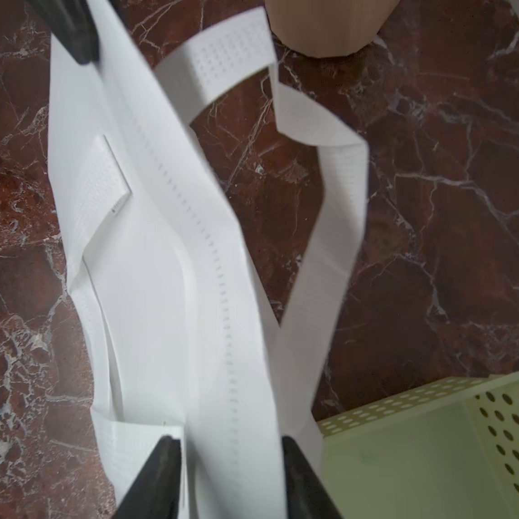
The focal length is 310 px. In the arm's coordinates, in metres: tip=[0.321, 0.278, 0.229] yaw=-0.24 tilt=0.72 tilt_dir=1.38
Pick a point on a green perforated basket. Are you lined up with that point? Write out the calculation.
Green perforated basket: at (431, 472)
Where the gripper would land if lowered vertically: (226, 448)
Error right in the image ≈ 0.181 m
Error up in the image ≈ -0.067 m
Image right, in the arm's axes = (cos(yaw), sin(yaw)) = (cos(-0.24), sin(-0.24)) = (0.971, -0.238)
Image up, in the arm's axes = (-sin(yaw), cos(yaw)) = (0.238, 0.971)
Move = error right * image right + error up * image up = 0.181 * (0.971, -0.238) + (-0.067) * (0.238, 0.971) = (0.160, -0.108) m
Target = tip + move = (0.321, 0.278) + (0.160, -0.108) = (0.481, 0.170) m
Length of the move = sqrt(0.160^2 + (-0.108)^2) = 0.193 m
Lined up (within 0.02 m)? 0.193 >= 0.02, so no
